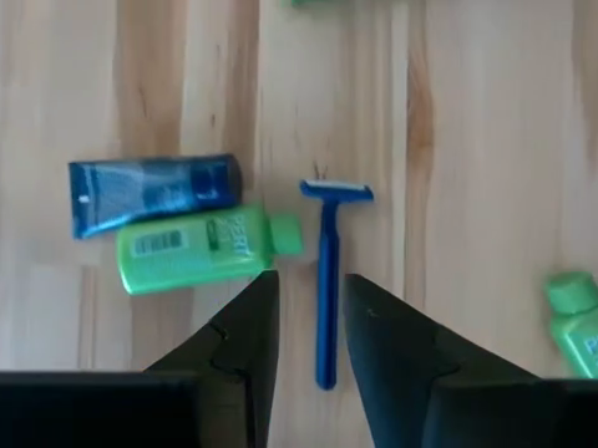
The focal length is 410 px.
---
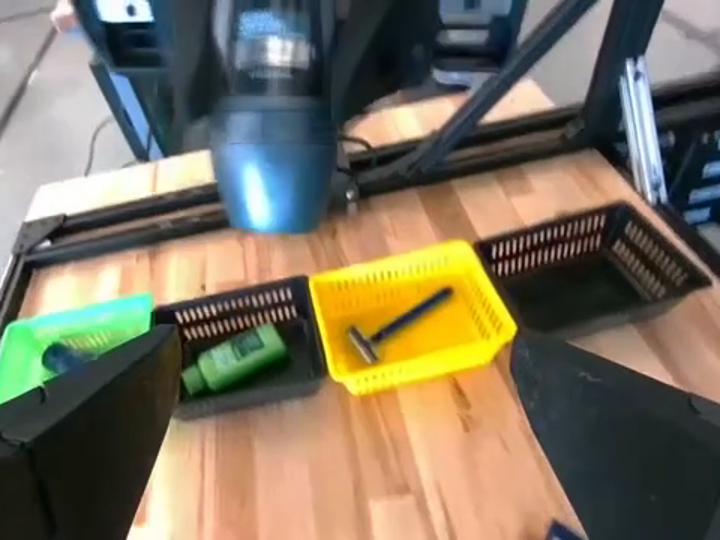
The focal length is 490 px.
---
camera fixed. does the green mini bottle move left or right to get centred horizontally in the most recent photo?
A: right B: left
A
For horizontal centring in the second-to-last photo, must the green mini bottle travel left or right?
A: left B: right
B
